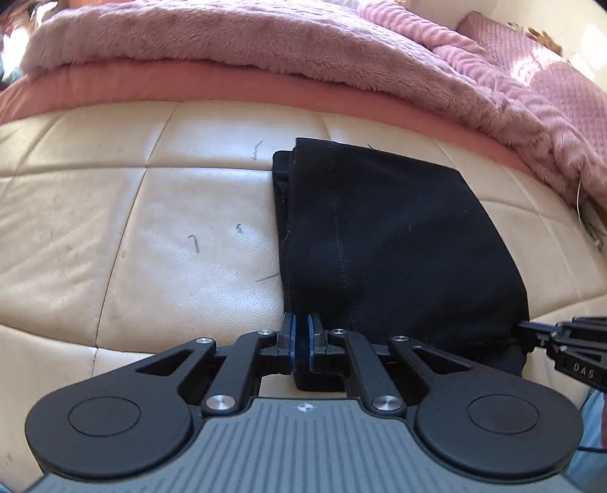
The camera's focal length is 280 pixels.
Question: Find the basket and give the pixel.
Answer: Not in this picture

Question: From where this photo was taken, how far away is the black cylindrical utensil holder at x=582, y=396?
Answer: Not in view

Question: distance from camera to the cream leather cushion at x=133, y=228?
Answer: ~0.189 m

